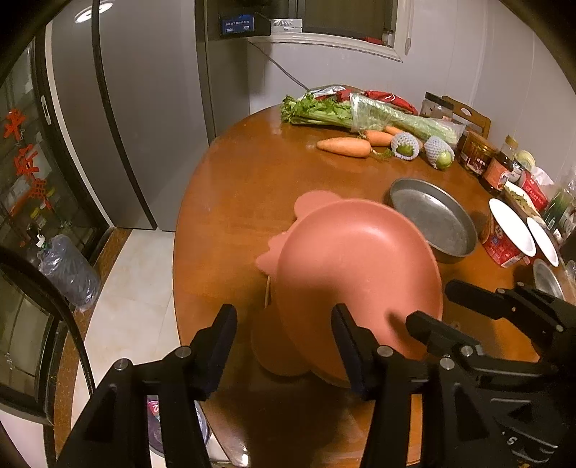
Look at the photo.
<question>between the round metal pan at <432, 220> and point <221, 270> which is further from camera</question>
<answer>The round metal pan at <432, 220>.</answer>
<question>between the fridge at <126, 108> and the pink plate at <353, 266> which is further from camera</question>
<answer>The fridge.</answer>
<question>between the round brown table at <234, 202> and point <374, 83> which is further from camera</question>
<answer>Point <374, 83>.</answer>
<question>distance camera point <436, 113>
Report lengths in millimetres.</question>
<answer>401 mm.</answer>
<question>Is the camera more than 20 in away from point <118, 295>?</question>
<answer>Yes.</answer>
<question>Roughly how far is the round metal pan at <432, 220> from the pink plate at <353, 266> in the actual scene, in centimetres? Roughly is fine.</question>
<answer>16 cm.</answer>
